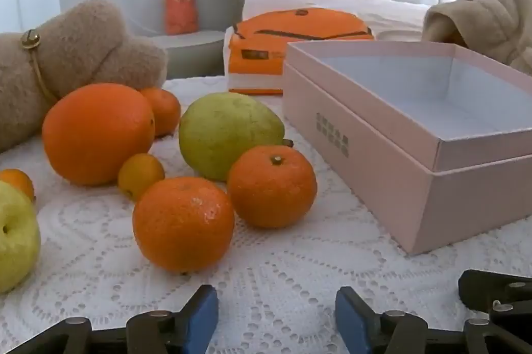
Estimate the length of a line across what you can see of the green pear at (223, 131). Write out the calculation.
Physical span ~ 6.0 cm
Endpoints: (183, 158), (265, 105)
Span in pixels = sqrt((265 - 183)**2 + (158 - 105)**2) = 98 px
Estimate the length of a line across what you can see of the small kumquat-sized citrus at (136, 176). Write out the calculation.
Physical span ~ 3.0 cm
Endpoints: (119, 190), (158, 159)
Span in pixels = sqrt((158 - 119)**2 + (190 - 159)**2) = 50 px
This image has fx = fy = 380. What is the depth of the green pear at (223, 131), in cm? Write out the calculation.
Distance = focal length * physical span / span in pixels = 380 * 6.0 / 98 = 23.3 cm
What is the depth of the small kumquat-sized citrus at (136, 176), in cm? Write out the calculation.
Distance = focal length * physical span / span in pixels = 380 * 3.0 / 50 = 22.8 cm
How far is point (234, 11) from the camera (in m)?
1.44
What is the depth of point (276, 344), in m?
0.15
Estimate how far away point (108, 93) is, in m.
0.22
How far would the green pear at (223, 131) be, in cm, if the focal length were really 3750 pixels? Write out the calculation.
Distance = focal length * physical span / span in pixels = 3750 * 6.0 / 98 = 229.6 cm
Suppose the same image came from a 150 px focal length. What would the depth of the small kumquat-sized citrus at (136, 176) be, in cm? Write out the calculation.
Distance = focal length * physical span / span in pixels = 150 * 3.0 / 50 = 9.0 cm
